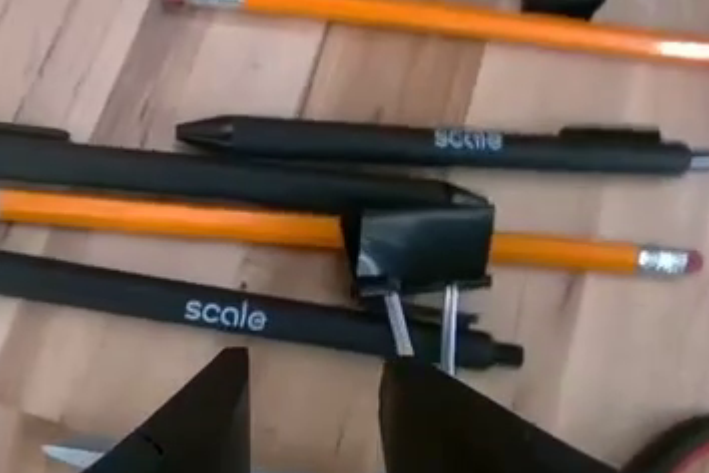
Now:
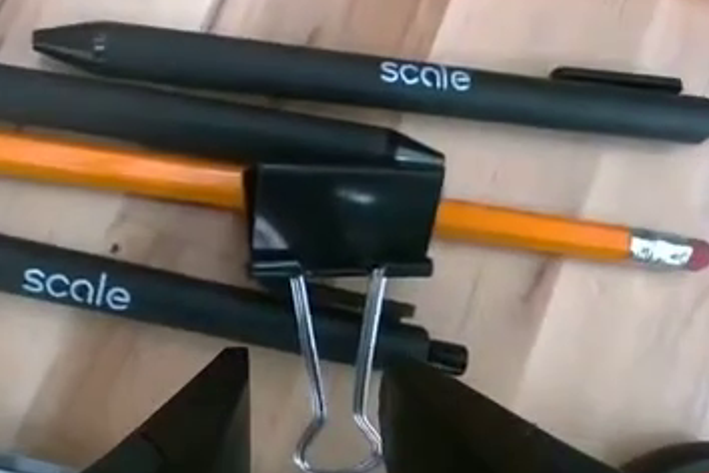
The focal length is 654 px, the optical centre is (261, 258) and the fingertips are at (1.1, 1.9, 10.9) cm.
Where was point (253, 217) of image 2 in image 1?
[357, 251]
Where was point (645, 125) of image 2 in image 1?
[636, 165]
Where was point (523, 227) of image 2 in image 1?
[554, 250]
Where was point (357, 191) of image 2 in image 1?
[435, 226]
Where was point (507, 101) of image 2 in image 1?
[530, 154]
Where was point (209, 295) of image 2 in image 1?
[323, 315]
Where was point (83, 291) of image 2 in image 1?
[230, 316]
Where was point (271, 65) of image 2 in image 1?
[353, 139]
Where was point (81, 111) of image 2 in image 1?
[212, 182]
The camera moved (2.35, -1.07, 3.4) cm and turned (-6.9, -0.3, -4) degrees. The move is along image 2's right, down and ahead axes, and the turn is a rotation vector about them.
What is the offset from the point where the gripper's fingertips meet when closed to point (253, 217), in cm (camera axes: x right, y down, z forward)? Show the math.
Same point in image 1: (357, 251)
Lens distortion: small
Corrected for the turn = (357, 251) rotated by (6.9, 0.3, 4) degrees = (364, 179)
Shift in x = 364 − 253 = 111 px
Pixels from centre = 364 − 261 = 103 px
Depth = (focal length × move right − pixels from centre × move ahead) ÷ shift = (654 × 2.35 − 103 × 3.4) ÷ 111 = (1536.9 − 350.2) ÷ 111 = 1186.7 ÷ 111 = 10.7 cm
Right of the camera = (x − centre x) × depth ÷ focal length = (253 − 261) × 10.7 ÷ 654 = -0.1 cm
Down from the camera = (y − centre y) × depth ÷ focal length = (217 − 258) × 10.7 ÷ 654 = -0.7 cm
From the fingertips = (right, down, depth) − fingertips = (-0.1, -0.7, 10.7) − (1.1, 1.9, 10.9) = (-1.2, -2.6, -0.2) cm
Would the fingertips close on that exact spot? no
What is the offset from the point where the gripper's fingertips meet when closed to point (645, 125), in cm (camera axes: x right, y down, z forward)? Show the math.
Same point in image 1: (636, 165)
Lens distortion: small, but the parallax is too slight for a reliable depth
Estimated depth ≈ 13.2 cm
Right of the camera = (x − centre x) × depth ÷ focal length = (645 − 261) × 13.2 ÷ 654 = 7.8 cm
Down from the camera = (y − centre y) × depth ÷ focal length = (125 − 258) × 13.2 ÷ 654 = -2.7 cm
From the fingertips = (right, down, depth) − fingertips = (7.8, -2.7, 13.2) − (1.1, 1.9, 10.9) = (6.7, -4.6, 2.3) cm
Would the fingertips close on that exact spot? no
